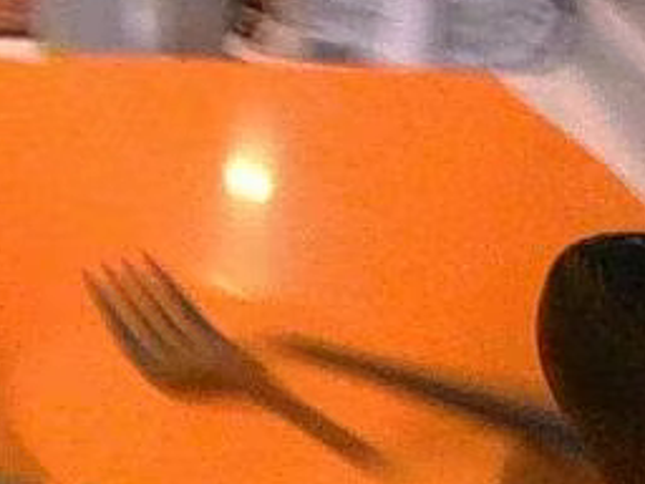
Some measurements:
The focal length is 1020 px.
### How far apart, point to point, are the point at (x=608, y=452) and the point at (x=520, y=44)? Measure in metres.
Straight line: 0.39 m.

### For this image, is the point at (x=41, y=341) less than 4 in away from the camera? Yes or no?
No

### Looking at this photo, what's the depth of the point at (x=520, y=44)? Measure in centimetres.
47 cm, roughly.

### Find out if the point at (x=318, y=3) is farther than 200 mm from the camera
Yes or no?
Yes

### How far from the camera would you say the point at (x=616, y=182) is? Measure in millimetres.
About 230 mm from the camera.

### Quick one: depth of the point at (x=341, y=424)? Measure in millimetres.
Looks like 231 mm.

